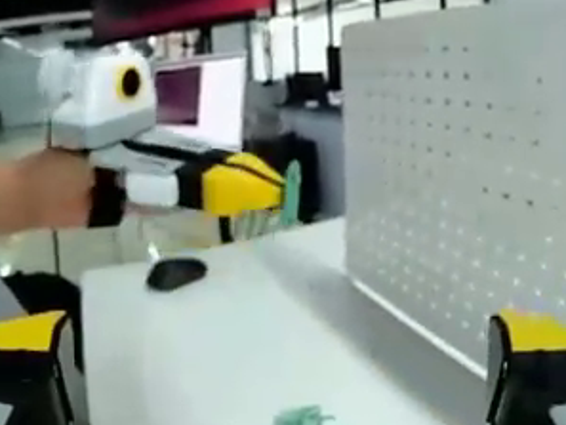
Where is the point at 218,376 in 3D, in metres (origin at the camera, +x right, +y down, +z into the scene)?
(-0.070, 0.187, 0.423)

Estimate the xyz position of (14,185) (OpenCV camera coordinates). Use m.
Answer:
(-0.214, -0.011, 0.271)

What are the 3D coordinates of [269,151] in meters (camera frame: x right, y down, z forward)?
(-0.096, -0.440, 2.896)

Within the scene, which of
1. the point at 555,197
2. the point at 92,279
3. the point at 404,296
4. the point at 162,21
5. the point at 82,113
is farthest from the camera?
the point at 162,21

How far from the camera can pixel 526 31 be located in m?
0.252

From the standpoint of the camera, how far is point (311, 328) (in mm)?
503

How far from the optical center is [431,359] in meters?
0.418

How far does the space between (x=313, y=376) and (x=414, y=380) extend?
10.8cm

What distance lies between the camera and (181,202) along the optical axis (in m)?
0.257

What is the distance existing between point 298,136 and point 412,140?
96.85 inches

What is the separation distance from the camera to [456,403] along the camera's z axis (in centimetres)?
35.0

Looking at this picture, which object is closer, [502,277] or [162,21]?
[502,277]

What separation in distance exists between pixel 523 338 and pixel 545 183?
0.816 feet

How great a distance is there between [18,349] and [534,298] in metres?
0.367

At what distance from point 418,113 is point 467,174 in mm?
87

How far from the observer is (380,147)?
470 millimetres

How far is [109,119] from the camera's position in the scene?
0.256 m

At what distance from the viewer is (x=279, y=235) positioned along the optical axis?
77.8 centimetres

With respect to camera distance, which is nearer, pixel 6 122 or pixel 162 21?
pixel 162 21

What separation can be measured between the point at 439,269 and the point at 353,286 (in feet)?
0.612

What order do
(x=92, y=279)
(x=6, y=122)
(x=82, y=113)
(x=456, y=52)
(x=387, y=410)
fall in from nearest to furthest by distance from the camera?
1. (x=82, y=113)
2. (x=456, y=52)
3. (x=387, y=410)
4. (x=92, y=279)
5. (x=6, y=122)

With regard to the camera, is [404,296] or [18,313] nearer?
[18,313]

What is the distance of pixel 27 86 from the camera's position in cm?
423.5
